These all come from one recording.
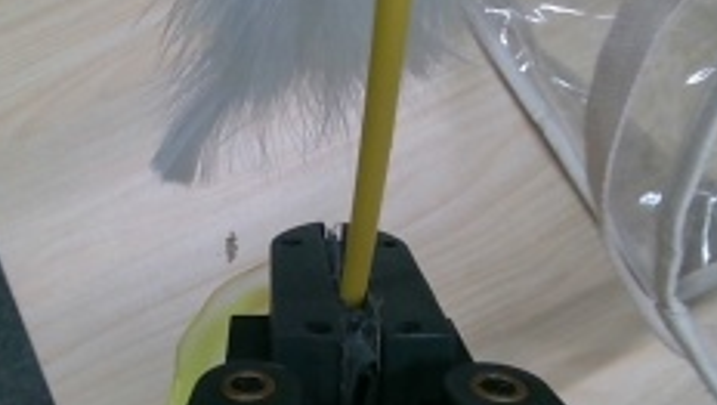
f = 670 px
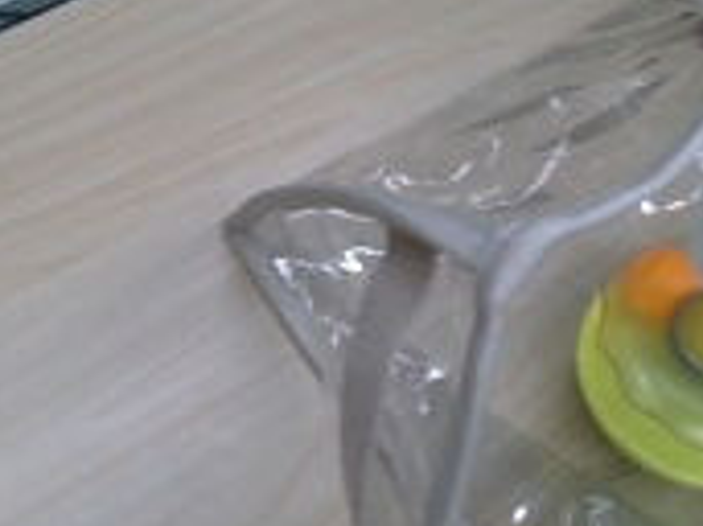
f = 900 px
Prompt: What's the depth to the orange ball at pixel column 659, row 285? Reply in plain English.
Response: The orange ball at pixel column 659, row 285 lies at roughly 31.1 cm from the camera.

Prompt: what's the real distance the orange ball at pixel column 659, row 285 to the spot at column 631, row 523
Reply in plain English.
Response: The distance separating the orange ball at pixel column 659, row 285 and the spot at column 631, row 523 is roughly 8.3 cm.

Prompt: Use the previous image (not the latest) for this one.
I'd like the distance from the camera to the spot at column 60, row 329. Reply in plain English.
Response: Along the camera's viewing axis, the spot at column 60, row 329 is 31.7 cm out.

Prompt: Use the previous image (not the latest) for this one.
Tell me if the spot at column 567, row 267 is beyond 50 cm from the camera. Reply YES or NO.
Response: NO

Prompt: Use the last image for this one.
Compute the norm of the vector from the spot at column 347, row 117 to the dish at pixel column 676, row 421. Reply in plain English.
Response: distance from the spot at column 347, row 117 to the dish at pixel column 676, row 421 is roughly 18.3 cm

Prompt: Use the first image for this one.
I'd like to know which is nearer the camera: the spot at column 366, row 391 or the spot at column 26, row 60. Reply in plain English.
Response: Between the spot at column 26, row 60 and the spot at column 366, row 391, the nearer to the camera turns out to be the spot at column 366, row 391.

